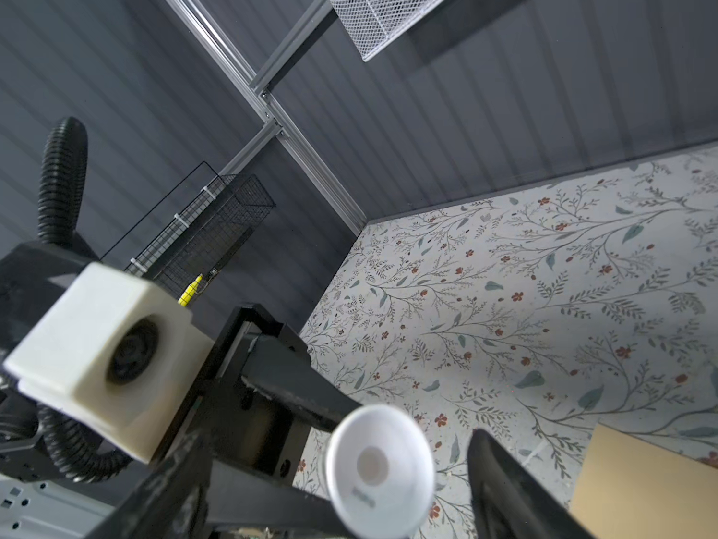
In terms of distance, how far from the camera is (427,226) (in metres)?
0.77

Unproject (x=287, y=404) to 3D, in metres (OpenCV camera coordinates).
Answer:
(-0.034, 0.058, 0.149)

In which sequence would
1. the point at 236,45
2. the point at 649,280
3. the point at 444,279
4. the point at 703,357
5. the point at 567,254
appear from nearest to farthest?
the point at 703,357 < the point at 649,280 < the point at 567,254 < the point at 444,279 < the point at 236,45

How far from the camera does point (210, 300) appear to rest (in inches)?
29.81

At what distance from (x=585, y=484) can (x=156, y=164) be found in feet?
2.81

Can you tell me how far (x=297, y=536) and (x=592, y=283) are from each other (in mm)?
460

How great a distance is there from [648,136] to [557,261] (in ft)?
0.76

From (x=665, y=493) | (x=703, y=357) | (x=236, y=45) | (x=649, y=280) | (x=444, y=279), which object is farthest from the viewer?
(x=236, y=45)

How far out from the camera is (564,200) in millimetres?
554

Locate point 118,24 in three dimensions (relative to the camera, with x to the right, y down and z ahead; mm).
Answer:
(-514, -490, 647)

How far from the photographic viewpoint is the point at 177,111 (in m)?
0.72

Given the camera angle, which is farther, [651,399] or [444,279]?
[444,279]

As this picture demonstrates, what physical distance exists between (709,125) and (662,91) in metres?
0.08

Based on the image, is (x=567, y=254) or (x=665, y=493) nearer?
(x=665, y=493)

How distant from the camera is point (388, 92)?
664 mm

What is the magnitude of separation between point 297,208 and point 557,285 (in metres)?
0.67

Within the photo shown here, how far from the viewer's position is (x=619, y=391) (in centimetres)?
34.5

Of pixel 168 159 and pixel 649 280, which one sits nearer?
pixel 649 280

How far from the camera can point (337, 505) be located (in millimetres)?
74

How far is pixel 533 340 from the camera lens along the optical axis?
0.43 metres

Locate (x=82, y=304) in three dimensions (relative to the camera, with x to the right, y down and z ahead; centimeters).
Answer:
(-6.9, 0.8, 7.6)

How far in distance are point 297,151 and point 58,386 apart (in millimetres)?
909

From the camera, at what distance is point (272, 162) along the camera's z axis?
874 millimetres
